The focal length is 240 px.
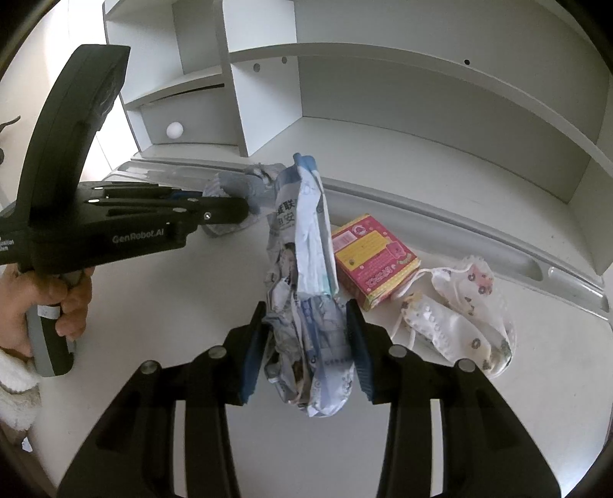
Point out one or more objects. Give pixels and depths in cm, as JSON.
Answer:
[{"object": "crumpled blue-and-white printed bag", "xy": [307, 291], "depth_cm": 11.1}, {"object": "white desk", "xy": [153, 326], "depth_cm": 14.4}]

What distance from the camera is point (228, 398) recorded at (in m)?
0.067

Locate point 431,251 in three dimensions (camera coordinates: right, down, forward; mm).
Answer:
(98, -2, 169)

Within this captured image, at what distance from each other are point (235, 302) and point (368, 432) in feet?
0.395

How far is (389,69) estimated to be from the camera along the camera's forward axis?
22.4 cm

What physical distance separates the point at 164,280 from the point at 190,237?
46 millimetres

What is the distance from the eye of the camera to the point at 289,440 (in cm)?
10.1

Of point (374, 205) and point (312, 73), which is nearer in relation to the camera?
point (374, 205)

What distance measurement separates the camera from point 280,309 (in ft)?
0.364

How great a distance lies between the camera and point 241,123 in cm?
21.8

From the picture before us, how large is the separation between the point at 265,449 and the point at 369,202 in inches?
8.10

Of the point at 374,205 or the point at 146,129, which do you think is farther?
the point at 146,129

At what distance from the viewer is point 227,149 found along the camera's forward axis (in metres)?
0.268

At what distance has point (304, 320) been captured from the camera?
0.350 ft

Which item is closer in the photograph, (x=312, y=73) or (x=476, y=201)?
(x=476, y=201)

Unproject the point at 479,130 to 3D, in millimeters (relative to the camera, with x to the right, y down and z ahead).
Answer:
(239, -172, 227)

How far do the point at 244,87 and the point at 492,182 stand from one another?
313mm

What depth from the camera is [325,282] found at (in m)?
0.116
